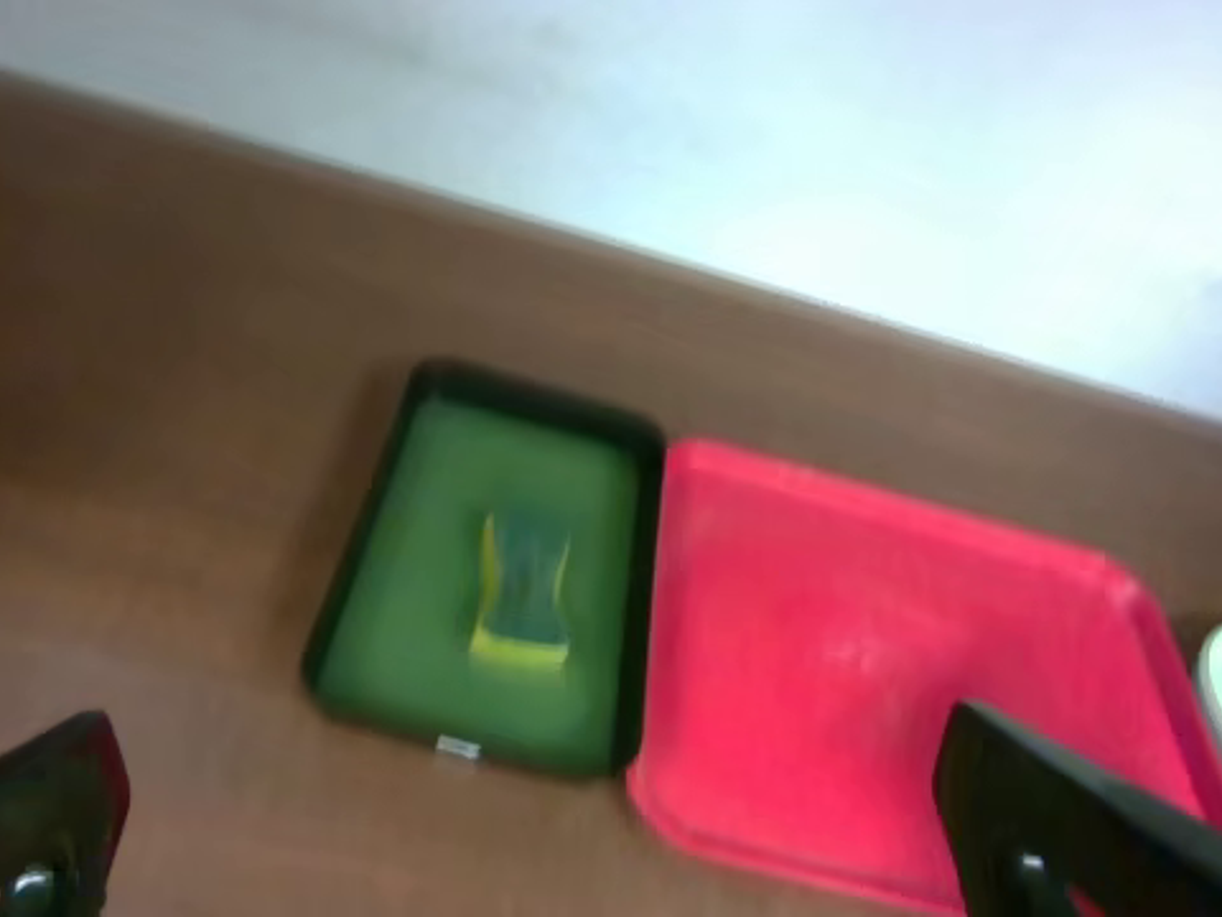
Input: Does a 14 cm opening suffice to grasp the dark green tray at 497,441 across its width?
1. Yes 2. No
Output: 2. No
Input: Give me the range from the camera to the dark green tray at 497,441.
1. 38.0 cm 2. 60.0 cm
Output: 2. 60.0 cm
